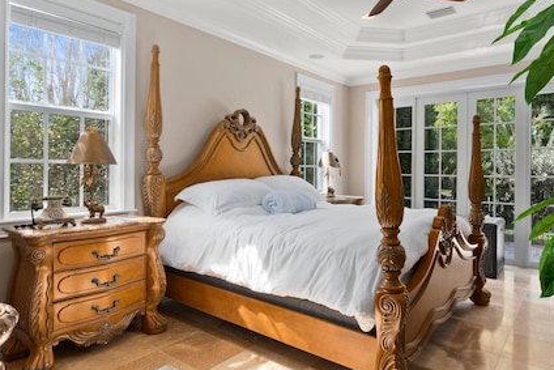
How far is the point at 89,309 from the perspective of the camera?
2412 mm

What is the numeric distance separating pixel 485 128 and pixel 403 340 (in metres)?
3.81

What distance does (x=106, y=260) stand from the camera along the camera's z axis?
2466 millimetres

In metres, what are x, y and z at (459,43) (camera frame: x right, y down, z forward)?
(2.12, -1.64, 4.33)

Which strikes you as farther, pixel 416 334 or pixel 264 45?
pixel 264 45

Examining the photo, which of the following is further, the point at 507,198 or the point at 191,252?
the point at 507,198

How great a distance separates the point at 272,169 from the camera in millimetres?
4380

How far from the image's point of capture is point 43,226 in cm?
237

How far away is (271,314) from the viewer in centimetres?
236

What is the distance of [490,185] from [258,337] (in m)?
3.59

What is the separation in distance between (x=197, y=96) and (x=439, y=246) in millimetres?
2483

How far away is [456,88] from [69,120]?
4.34 m

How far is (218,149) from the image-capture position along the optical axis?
12.2ft

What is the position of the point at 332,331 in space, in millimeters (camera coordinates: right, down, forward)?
(296, 766, 2053)

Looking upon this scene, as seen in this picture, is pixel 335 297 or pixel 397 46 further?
pixel 397 46

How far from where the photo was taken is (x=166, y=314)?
3.13 meters

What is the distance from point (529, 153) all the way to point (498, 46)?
1.31m

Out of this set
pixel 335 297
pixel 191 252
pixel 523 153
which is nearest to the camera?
pixel 335 297

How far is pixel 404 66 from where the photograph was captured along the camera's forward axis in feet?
16.2

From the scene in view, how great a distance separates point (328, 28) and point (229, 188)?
7.22ft

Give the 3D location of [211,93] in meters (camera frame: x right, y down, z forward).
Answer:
(-0.63, -0.89, 3.76)

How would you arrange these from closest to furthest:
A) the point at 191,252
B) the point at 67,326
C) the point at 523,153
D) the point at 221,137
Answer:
the point at 67,326
the point at 191,252
the point at 221,137
the point at 523,153

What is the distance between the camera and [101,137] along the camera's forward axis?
2.54 metres
